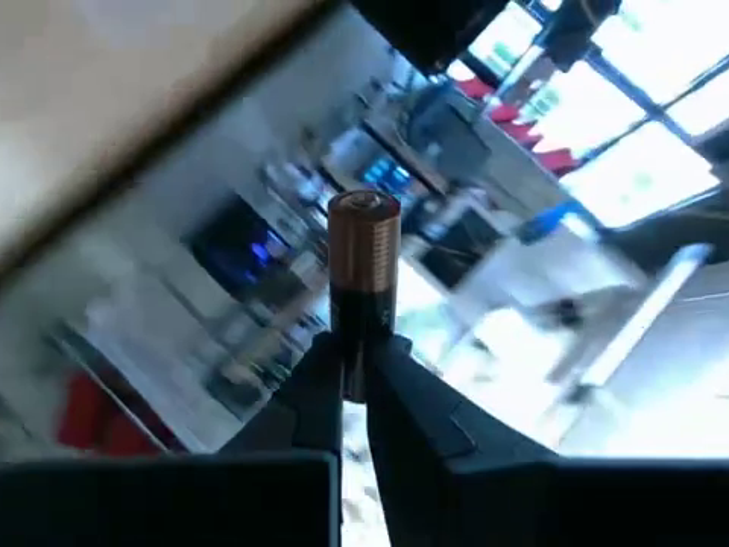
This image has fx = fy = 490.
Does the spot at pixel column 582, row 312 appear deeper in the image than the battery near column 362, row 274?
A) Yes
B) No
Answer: A
